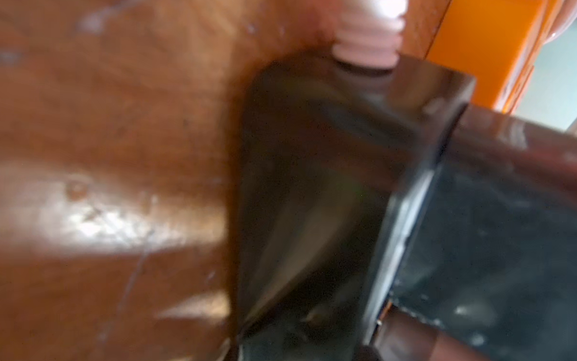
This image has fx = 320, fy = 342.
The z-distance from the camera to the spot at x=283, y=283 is 7 cm.
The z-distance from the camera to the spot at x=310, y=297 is 7 cm.
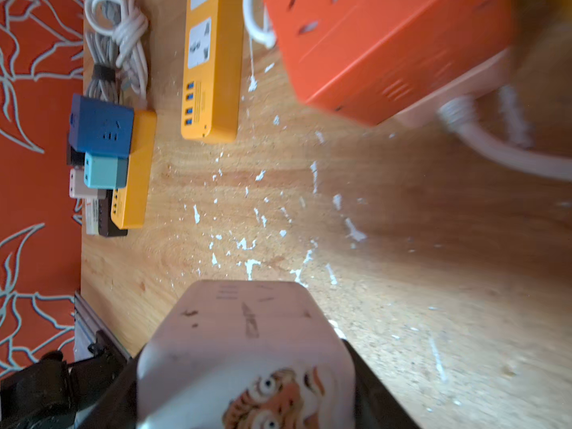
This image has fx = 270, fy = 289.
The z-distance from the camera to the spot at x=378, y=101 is 11 cm.
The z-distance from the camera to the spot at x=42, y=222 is 56 cm.
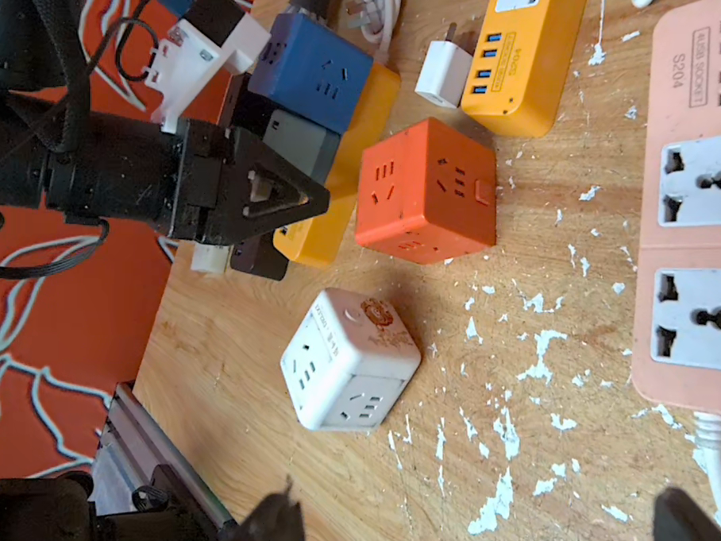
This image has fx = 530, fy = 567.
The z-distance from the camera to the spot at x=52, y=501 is 46 cm.
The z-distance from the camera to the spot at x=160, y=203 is 36 cm.
